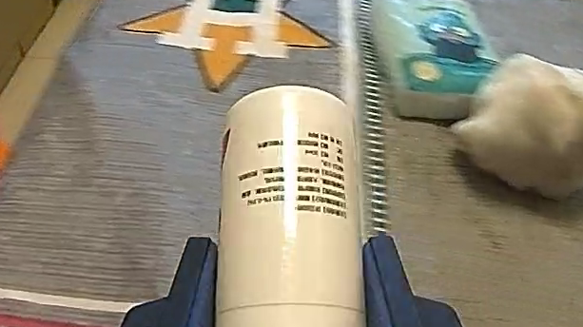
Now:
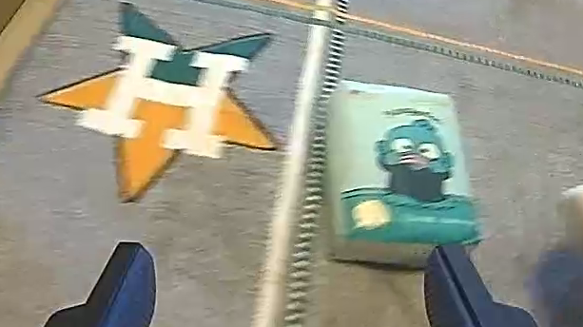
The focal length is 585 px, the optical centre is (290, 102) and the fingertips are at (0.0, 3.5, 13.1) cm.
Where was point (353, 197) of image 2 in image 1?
[408, 60]
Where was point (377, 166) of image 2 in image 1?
[423, 41]
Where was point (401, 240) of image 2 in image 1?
[454, 90]
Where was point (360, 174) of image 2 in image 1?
[411, 46]
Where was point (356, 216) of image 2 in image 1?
[414, 73]
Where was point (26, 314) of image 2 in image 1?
[132, 179]
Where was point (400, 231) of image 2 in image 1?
[453, 82]
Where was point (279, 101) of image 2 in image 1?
[325, 17]
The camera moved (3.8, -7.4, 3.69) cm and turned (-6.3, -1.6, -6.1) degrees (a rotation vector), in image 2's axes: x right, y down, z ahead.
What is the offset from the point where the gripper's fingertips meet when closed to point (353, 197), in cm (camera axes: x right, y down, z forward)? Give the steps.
Match in image 1: (408, 60)
Lens distortion: small
Without the rotation = (408, 60) rotated by (6.3, 1.6, 6.1) degrees = (434, 8)
Disparity in y = 8 - 197 = -189 px
Pixels from centre = 8 - 102 = -94 px
Depth = (focal length * move down - pixels from centre * move ahead) / disparity = (585 * (-7.4) - (-94) * 3.69) / (-189) = (-4329 - (-346.86)) / (-189) = -3982.14 / (-189) = 21.1 cm
Right of the camera = (x - centre x) * depth / focal length = (353 - 290) * 21.1 / 585 = 2.3 cm
Down from the camera = (y - centre y) * depth / focal length = (197 - 102) * 21.1 / 585 = 3.4 cm
From the fingertips = (right, down, depth) - fingertips = (2.3, 3.4, 21.1) - (0.0, 3.5, 13.1) = (2.3, -0.1, 8.0) cm
Between the fingers? no
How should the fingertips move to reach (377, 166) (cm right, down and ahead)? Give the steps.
Match in image 1: (423, 41)
Lens distortion: small
Without the rotation = (423, 41) rotated by (6.3, 1.6, 6.1) degrees = (452, -10)
Disparity in y = -10 - 166 = -176 px
Pixels from centre = -10 - 102 = -112 px
Depth = (focal length * move down - pixels from centre * move ahead) / disparity = (585 * (-7.4) - (-112) * 3.69) / (-176) = (-4329 - (-413.28)) / (-176) = -3915.72 / (-176) = 22.2 cm
Right of the camera = (x - centre x) * depth / focal length = (377 - 290) * 22.2 / 585 = 3.3 cm
Down from the camera = (y - centre y) * depth / focal length = (166 - 102) * 22.2 / 585 = 2.4 cm
From the fingertips = (right, down, depth) - fingertips = (3.3, 2.4, 22.2) - (0.0, 3.5, 13.1) = (3.3, -1.1, 9.1) cm
Between the fingers? no
